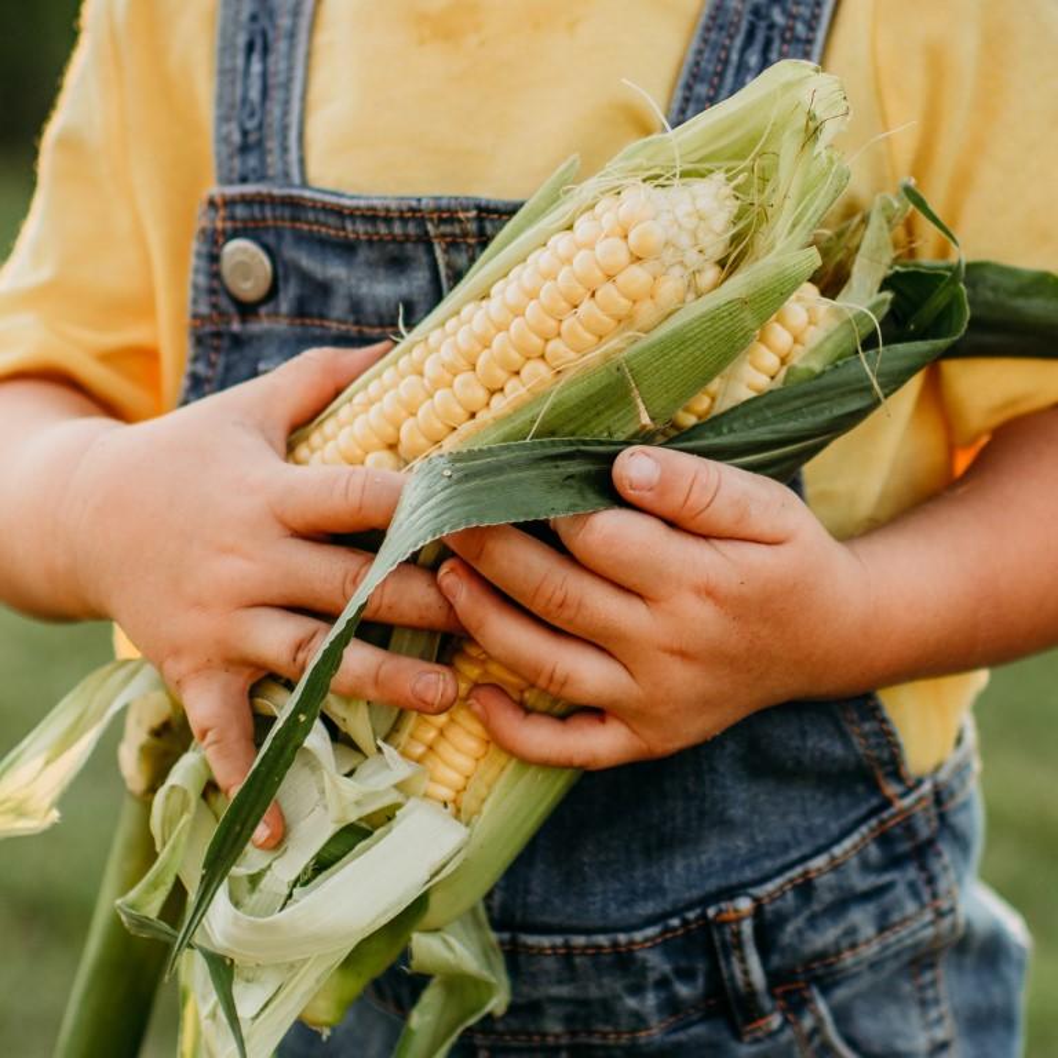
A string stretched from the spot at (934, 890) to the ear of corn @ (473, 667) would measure 17 centimetres.
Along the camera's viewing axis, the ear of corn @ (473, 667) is 57 centimetres out.
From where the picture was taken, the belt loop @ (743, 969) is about 61 centimetres away.
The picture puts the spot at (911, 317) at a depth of 58 centimetres.
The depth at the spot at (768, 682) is 57 centimetres.
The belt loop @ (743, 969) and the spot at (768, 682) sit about 10 centimetres from each other.
